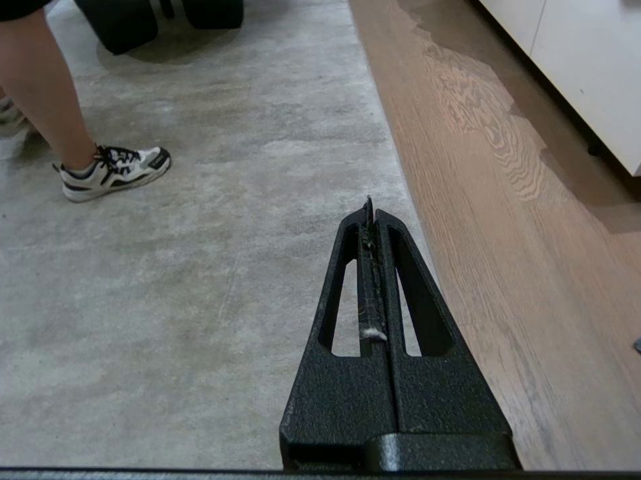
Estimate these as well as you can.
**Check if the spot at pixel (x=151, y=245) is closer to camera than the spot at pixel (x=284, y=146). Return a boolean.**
true

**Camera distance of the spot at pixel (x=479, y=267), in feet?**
About 3.1 feet.

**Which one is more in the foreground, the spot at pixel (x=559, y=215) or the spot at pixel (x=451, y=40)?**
The spot at pixel (x=559, y=215) is the nearer one.

